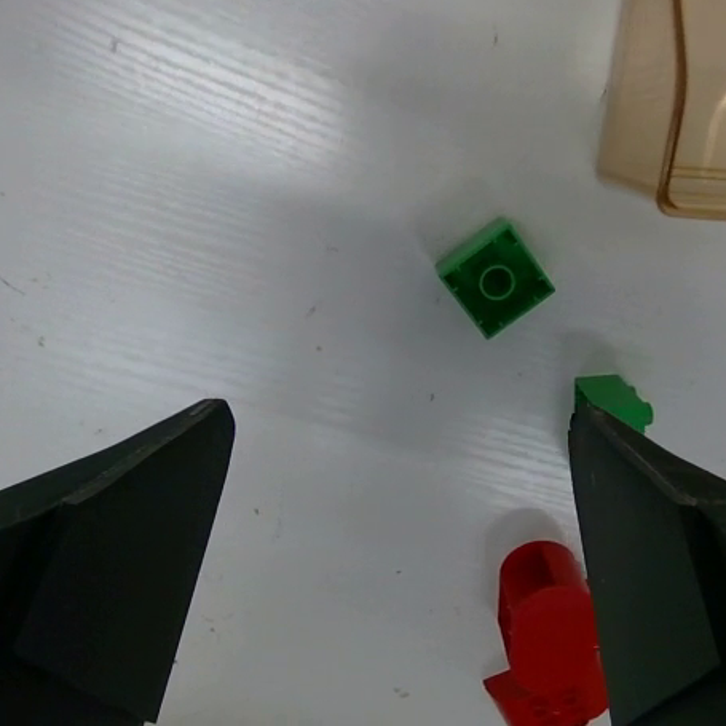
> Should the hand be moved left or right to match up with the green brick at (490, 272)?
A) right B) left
A) right
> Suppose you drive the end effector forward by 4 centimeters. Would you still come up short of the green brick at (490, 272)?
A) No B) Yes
B) Yes
